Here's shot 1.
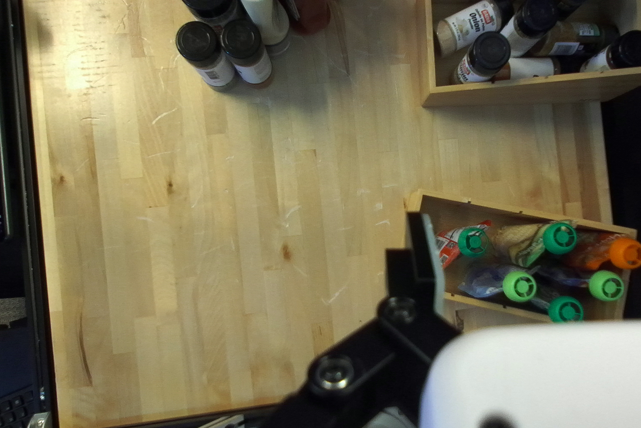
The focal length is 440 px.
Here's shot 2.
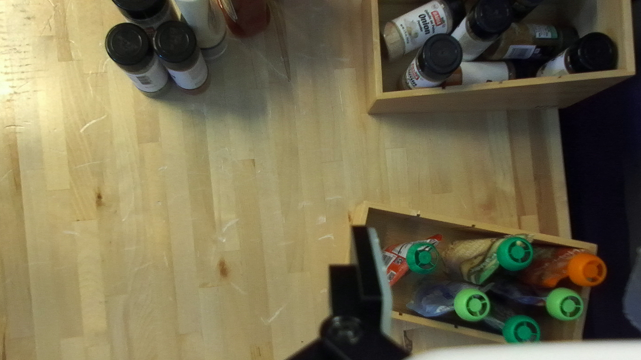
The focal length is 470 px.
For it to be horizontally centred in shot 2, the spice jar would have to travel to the right.
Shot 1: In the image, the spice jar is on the right.
